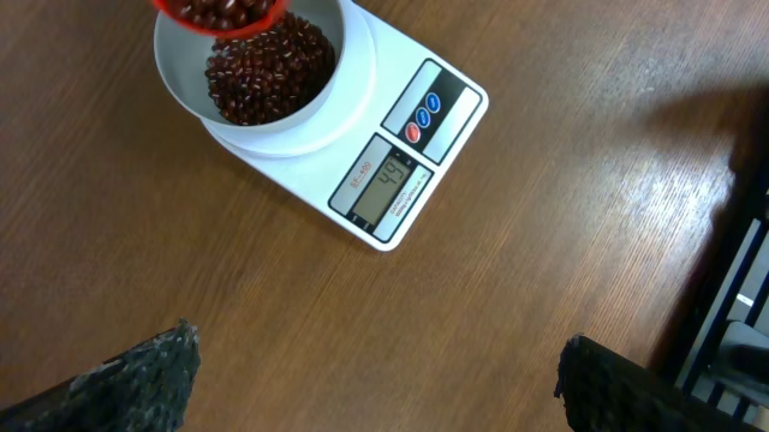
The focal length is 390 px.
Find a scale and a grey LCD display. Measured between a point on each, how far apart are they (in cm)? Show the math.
Scale: pixel (369, 155), depth ≈ 29.9 cm
Grey LCD display: pixel (393, 173), depth ≈ 30.1 cm
Offset in the image plane ≈ 2.3 cm
Depth offset = 30.1 − 29.9 = 0.2 cm
Straight-line distance = √(offset in the image plane² + depth offset²) = √(2.3² + 0.2²) = 2.3 cm
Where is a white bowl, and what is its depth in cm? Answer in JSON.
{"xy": [183, 47], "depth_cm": 26.1}
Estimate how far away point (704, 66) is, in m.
0.33
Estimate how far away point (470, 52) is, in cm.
33.1
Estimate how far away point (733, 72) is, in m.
0.33
